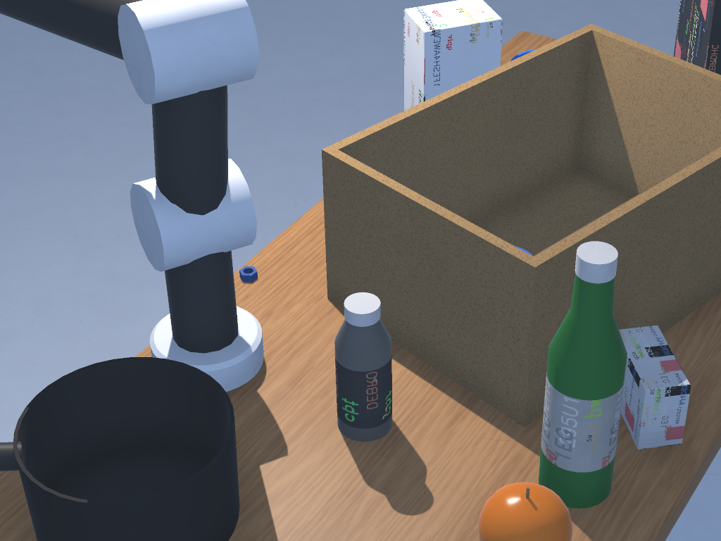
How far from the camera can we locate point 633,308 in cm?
124.0

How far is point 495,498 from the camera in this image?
104.4 cm

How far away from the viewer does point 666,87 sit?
140.7 centimetres

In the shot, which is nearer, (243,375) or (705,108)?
(243,375)

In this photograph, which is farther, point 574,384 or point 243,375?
point 243,375

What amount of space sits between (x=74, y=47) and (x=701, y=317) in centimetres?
237.9

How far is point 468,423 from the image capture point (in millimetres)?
1201

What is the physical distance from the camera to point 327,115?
307.6cm

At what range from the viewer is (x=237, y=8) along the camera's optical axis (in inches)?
40.84

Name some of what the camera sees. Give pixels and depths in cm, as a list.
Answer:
- bottle (363, 370): 114.0 cm
- pot (129, 454): 117.1 cm

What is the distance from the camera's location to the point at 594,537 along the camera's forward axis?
1.089 m

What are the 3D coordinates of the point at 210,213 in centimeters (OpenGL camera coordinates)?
(-12.6, 4.7, -114.9)

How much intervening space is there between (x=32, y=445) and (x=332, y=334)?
327 millimetres

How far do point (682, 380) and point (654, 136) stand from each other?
0.386 metres

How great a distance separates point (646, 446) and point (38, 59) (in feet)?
8.141

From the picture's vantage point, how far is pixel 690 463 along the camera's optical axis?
1156 mm

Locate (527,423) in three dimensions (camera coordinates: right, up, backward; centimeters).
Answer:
(14.5, -13.3, -119.7)

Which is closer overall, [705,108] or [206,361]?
[206,361]
